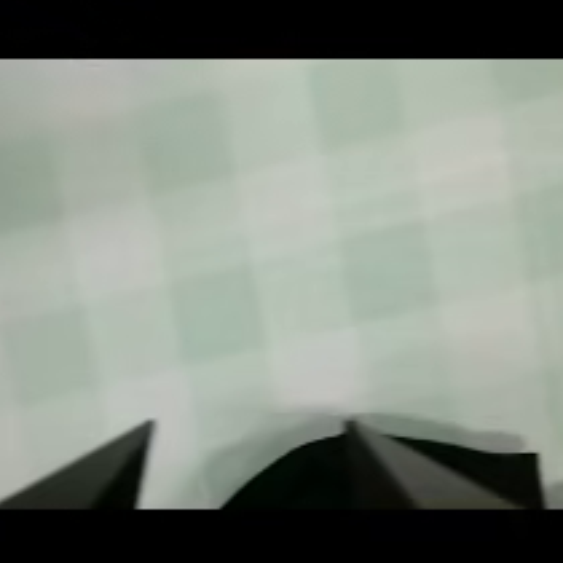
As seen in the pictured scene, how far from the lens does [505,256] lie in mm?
302

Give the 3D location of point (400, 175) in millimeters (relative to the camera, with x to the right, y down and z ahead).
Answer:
(57, -50, 300)

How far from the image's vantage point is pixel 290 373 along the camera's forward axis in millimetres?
296

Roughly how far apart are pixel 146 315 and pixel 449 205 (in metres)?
0.15

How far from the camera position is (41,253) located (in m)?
0.29

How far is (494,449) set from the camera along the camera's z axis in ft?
0.98

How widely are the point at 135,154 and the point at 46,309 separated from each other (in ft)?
0.28

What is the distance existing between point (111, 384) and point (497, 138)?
0.22 metres

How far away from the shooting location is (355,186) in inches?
11.78

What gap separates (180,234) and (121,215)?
3.0cm

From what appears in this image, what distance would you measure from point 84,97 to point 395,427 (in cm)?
21.8

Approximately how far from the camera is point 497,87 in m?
0.30

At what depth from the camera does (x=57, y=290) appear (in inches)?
11.51

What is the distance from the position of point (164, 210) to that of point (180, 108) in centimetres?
4.9

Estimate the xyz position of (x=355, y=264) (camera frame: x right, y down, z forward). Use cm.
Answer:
(3.5, -0.8, 29.9)

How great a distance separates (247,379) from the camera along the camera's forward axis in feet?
0.97

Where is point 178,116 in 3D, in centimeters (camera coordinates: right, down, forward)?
(-4.9, -7.8, 29.5)

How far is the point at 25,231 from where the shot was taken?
0.959 ft
